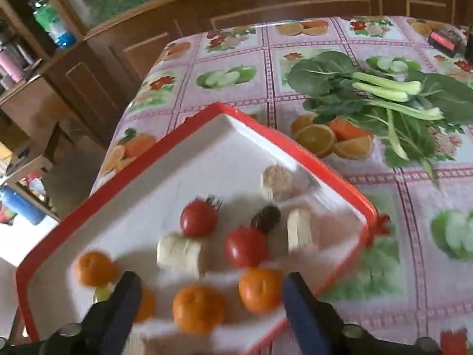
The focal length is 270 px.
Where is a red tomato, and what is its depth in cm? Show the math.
Location: (246, 245)
Endpoints: (225, 247), (267, 247)
Apparent size = 267 - 225 = 42 px
Actual size ≈ 3.0 cm
Depth = focal length · actual size / apparent size = 270 · 3.0 / 42 = 19.3 cm
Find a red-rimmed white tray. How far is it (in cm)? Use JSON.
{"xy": [219, 153], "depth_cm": 27.4}
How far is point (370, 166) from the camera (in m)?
0.22
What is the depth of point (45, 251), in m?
0.26
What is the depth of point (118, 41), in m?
1.00
